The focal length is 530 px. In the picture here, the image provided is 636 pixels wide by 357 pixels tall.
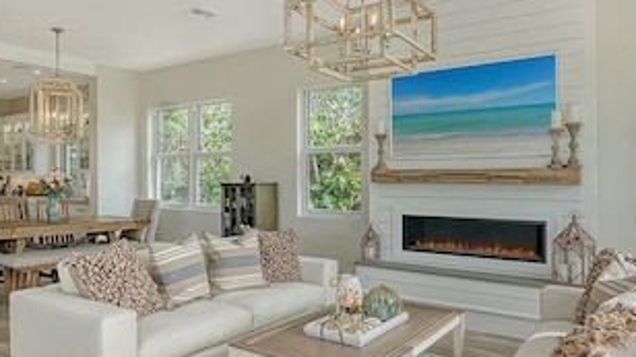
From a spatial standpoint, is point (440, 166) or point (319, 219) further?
point (319, 219)

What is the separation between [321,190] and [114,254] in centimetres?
337

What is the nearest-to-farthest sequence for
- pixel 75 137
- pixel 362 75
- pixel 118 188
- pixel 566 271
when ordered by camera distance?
1. pixel 362 75
2. pixel 566 271
3. pixel 75 137
4. pixel 118 188

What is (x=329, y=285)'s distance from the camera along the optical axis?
4083 mm

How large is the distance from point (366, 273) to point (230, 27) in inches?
116

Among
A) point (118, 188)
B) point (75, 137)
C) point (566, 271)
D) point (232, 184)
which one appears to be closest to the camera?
point (566, 271)

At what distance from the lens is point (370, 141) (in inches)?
215

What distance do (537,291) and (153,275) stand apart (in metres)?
2.89

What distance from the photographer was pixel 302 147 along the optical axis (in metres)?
6.26

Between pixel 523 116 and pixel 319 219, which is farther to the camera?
pixel 319 219

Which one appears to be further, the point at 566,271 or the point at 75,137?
the point at 75,137

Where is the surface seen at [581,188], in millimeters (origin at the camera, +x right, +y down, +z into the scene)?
(2063, 79, 4317)

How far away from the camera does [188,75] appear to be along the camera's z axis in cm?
728

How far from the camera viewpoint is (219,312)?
320 cm

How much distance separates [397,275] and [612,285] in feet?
7.39

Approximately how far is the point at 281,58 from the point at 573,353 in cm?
532

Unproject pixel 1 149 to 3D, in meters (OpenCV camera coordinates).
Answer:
(-6.31, -0.58, 10.11)

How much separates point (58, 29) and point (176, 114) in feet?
7.43

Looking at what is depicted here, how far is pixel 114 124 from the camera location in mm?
7525

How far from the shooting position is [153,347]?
2.75 metres

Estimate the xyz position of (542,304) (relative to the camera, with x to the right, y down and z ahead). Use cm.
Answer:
(133, 76, 328)

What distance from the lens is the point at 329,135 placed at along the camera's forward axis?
6.10m

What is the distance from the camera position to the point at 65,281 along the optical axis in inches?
116
